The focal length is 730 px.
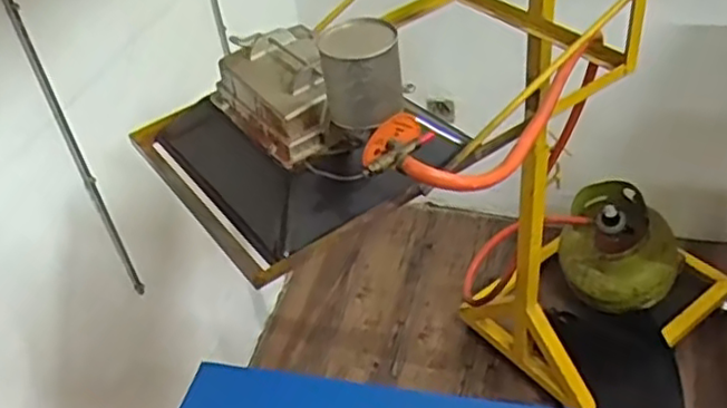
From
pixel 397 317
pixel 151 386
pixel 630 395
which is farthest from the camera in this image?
pixel 397 317

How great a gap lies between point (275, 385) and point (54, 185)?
1.656 ft

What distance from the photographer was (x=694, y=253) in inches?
72.57

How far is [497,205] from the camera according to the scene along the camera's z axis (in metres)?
2.119

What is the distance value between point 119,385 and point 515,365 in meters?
0.895

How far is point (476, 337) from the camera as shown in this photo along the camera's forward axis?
1870 mm

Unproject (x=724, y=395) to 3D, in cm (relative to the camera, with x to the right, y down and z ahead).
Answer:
(79.4, 42.1, 160.1)

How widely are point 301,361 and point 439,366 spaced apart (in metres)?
0.351

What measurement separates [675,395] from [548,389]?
10.75 inches

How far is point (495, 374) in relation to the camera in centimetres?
172.8

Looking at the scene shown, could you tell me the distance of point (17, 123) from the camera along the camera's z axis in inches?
40.61

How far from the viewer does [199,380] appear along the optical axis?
87.9cm

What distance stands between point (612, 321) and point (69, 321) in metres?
1.160

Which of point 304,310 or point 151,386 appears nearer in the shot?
point 151,386

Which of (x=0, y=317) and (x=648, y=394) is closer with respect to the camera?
(x=0, y=317)

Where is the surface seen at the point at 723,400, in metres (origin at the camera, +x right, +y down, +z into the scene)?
(0.790, 0.432, 1.597)

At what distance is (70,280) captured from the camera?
1166 millimetres

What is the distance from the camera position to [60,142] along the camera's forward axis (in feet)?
3.613

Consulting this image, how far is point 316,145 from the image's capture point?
2.754ft

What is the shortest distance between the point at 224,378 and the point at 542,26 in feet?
2.233

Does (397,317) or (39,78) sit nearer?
(39,78)

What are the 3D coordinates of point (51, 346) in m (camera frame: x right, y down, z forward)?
(-0.489, 0.223, 1.140)

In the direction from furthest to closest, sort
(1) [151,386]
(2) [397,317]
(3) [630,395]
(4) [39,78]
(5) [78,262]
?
(2) [397,317] → (3) [630,395] → (1) [151,386] → (5) [78,262] → (4) [39,78]
